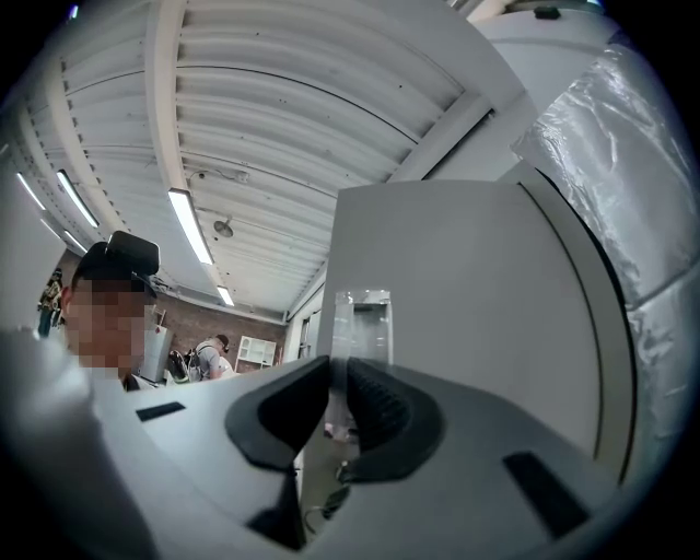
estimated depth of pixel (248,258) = 2311mm
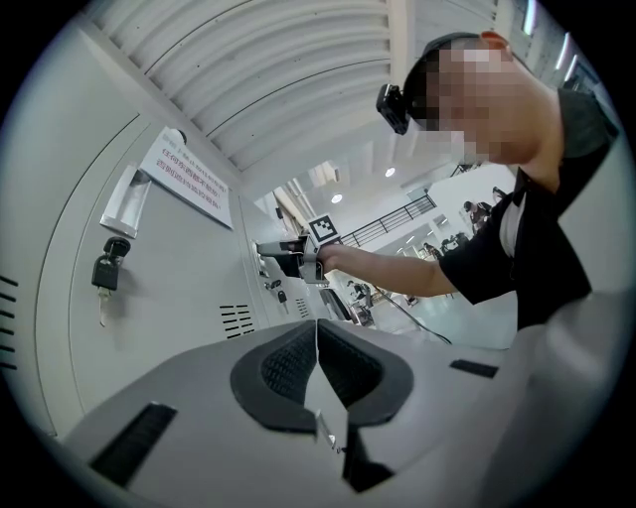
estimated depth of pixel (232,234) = 299mm
